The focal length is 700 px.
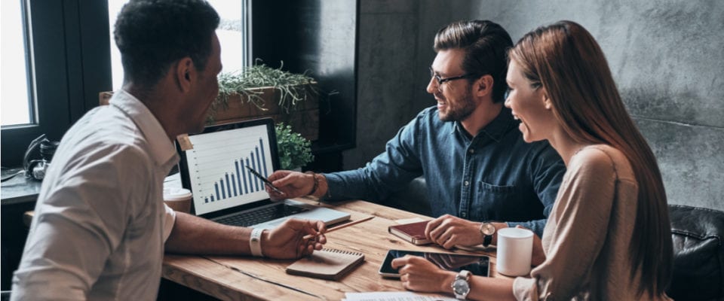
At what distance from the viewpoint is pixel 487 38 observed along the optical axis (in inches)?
91.1

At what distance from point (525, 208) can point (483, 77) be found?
0.46 metres

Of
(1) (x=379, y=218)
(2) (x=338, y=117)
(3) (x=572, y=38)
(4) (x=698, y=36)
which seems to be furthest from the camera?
(2) (x=338, y=117)

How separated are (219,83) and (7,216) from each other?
0.95 metres

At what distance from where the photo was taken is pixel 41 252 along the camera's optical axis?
99 centimetres

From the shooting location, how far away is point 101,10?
98.0 inches

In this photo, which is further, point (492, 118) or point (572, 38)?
point (492, 118)

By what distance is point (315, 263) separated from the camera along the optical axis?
177 centimetres

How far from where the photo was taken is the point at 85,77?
2504mm

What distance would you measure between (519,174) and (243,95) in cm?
120

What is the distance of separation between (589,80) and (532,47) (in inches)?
6.0

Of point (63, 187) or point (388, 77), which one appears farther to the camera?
point (388, 77)

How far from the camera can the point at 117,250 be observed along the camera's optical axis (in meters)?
1.17

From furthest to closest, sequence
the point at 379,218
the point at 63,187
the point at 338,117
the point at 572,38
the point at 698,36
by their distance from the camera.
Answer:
the point at 338,117, the point at 698,36, the point at 379,218, the point at 572,38, the point at 63,187

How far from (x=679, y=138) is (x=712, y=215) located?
1016 mm

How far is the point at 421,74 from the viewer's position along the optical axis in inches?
142

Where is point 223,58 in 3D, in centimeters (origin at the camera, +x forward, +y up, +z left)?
(311, 41, 62)

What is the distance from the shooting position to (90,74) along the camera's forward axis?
2514mm

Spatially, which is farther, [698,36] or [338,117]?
[338,117]

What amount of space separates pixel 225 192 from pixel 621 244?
120 centimetres

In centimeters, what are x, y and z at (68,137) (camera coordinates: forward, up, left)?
(118, 2, 50)

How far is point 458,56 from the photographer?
2316 mm

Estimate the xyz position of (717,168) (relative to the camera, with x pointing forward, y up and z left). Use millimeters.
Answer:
(2703, -69, -1378)
